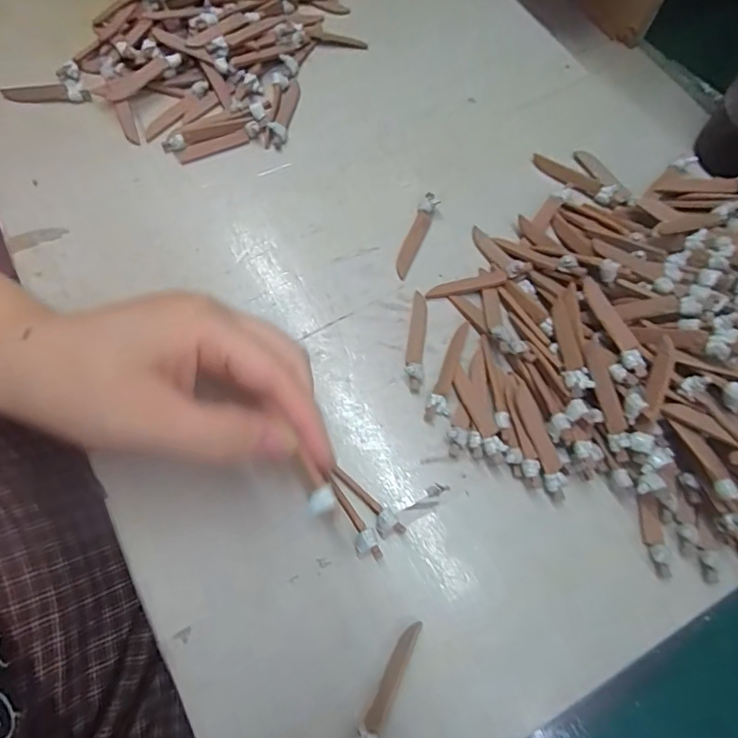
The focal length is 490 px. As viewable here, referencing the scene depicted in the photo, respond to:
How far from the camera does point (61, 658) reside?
284 mm

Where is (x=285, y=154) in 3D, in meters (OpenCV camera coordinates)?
(-0.054, -0.139, 0.314)

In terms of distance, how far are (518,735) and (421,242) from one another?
9.82 inches

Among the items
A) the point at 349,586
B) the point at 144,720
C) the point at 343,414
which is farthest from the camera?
the point at 144,720

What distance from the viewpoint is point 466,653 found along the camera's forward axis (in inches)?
8.68

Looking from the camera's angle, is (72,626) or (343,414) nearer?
(343,414)

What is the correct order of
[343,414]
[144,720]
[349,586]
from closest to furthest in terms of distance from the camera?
1. [349,586]
2. [343,414]
3. [144,720]

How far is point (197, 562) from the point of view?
0.762ft

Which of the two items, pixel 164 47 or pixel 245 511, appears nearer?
pixel 245 511

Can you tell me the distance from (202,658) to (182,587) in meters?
0.032

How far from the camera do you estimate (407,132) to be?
0.320 m

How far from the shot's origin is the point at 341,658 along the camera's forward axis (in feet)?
0.711

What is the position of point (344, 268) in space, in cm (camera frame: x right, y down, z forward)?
(-1.4, -5.9, 28.6)

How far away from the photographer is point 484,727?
211 mm

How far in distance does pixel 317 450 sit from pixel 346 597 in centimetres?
7.7

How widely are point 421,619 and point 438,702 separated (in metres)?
0.034

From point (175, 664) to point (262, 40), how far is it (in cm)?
37.0

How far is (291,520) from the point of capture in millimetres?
238

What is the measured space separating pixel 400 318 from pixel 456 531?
0.117m

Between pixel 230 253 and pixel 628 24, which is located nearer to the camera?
pixel 230 253

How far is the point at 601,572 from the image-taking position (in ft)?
0.765

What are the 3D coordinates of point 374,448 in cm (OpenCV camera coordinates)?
(0.3, 4.1, 25.1)

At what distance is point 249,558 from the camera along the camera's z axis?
0.766 ft
